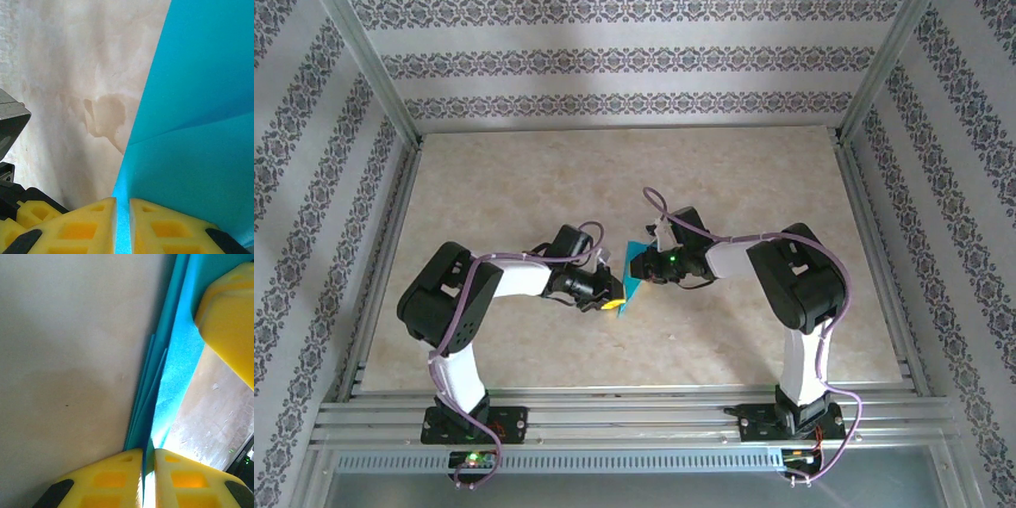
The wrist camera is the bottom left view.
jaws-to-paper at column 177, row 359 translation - right 1.1 centimetres; up 4.4 centimetres; forward 1.0 centimetres
